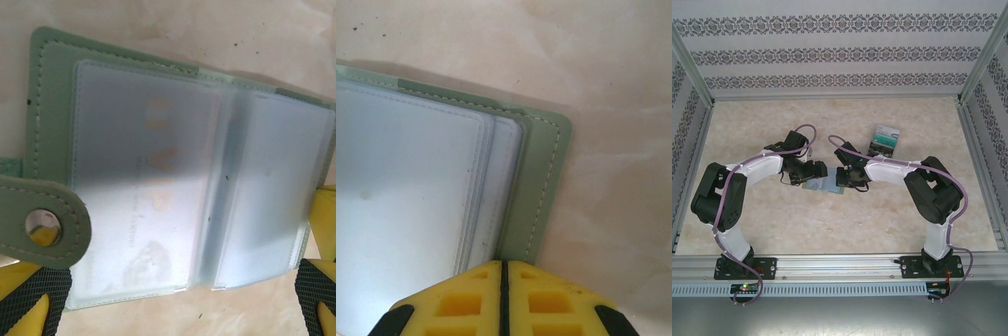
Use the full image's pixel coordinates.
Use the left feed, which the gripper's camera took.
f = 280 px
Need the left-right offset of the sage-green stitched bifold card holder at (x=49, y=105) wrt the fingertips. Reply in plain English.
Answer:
The left/right displacement of the sage-green stitched bifold card holder at (x=49, y=105) relative to the tool tip is 44 millimeters to the left.
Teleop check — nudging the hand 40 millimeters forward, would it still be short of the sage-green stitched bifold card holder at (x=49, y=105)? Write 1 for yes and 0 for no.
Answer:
0
